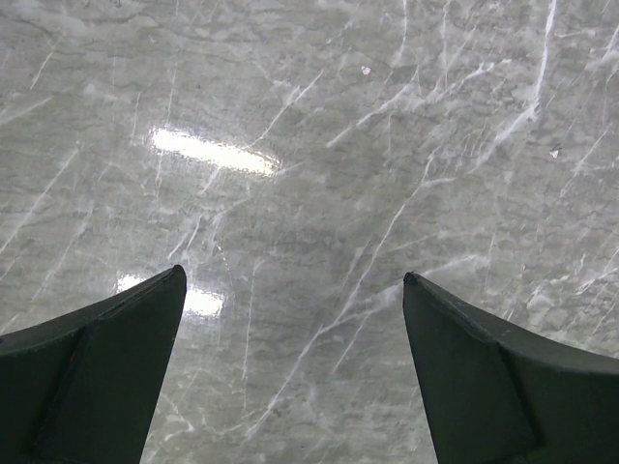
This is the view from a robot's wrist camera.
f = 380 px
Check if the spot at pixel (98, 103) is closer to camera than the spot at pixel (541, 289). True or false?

True

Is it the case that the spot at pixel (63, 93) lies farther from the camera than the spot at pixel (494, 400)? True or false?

True

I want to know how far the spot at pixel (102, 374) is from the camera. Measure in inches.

Approx. 3.6 inches

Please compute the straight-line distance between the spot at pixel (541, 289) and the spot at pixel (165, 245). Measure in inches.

Approx. 12.6 inches

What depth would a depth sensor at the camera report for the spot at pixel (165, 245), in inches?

Approx. 11.4 inches

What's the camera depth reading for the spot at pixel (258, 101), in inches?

Approx. 11.3 inches

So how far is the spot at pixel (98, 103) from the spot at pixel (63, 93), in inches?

Approx. 1.0 inches

